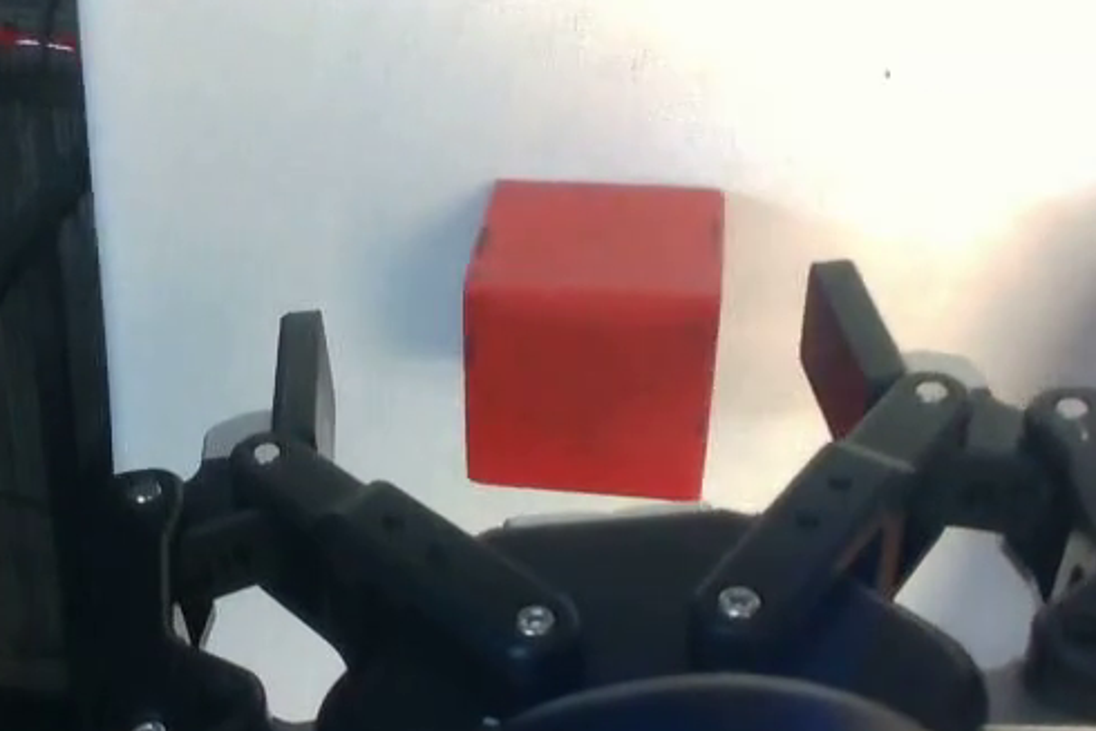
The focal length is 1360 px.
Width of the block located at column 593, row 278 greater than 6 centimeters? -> No.
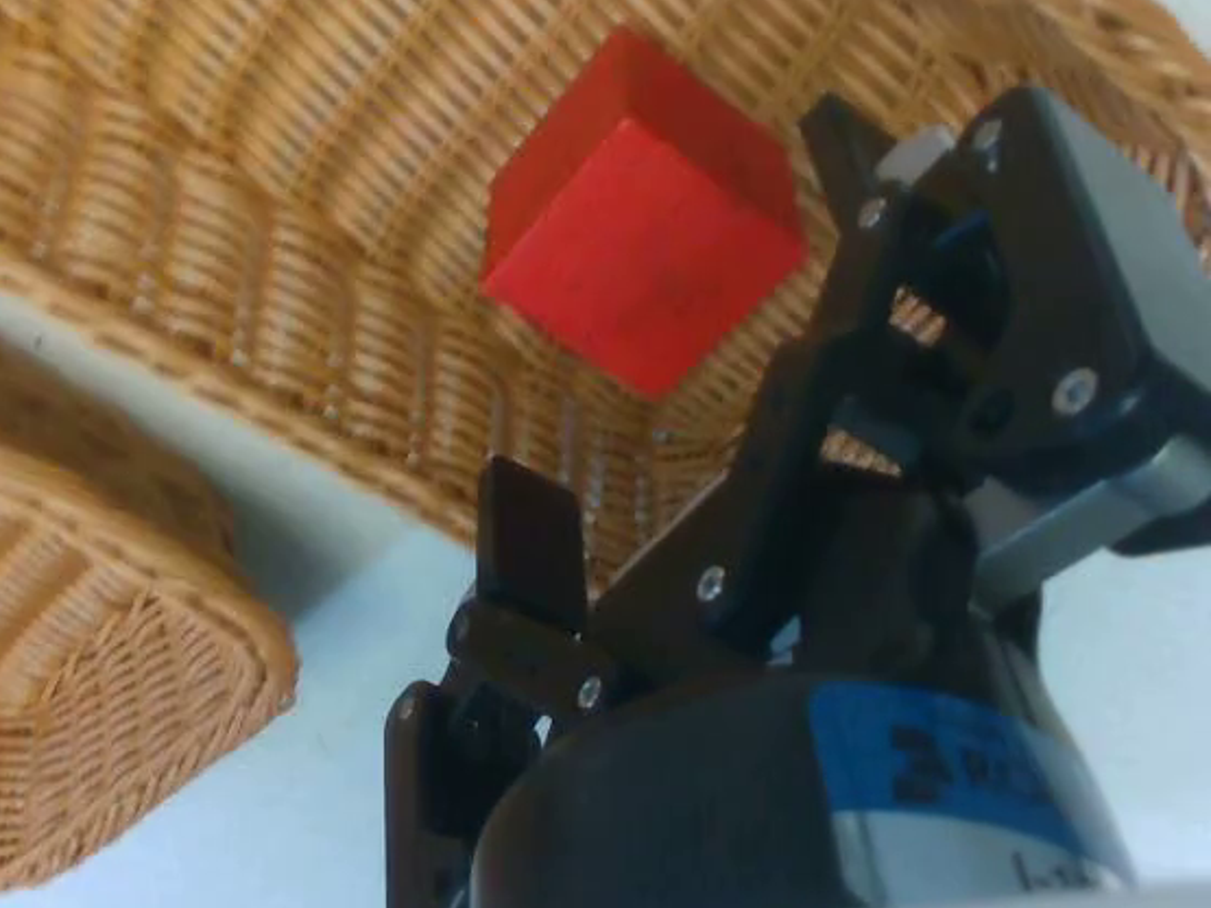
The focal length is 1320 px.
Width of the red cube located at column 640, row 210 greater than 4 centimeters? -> Yes.
